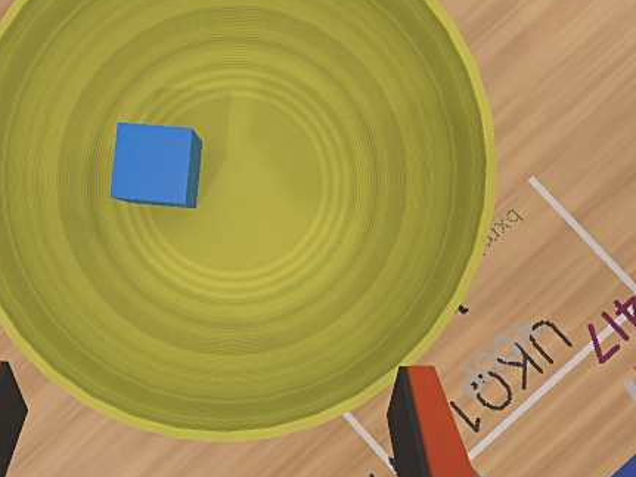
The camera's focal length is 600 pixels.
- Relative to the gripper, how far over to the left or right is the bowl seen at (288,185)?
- Right by 2.1 cm
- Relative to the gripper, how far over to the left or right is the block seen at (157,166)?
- Left by 2.5 cm
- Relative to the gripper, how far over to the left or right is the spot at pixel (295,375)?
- Right by 2.2 cm
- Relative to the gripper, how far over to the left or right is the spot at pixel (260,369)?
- Right by 1.1 cm
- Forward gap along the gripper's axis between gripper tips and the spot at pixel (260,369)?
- 5.6 cm
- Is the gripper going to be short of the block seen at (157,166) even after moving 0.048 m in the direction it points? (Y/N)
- Y
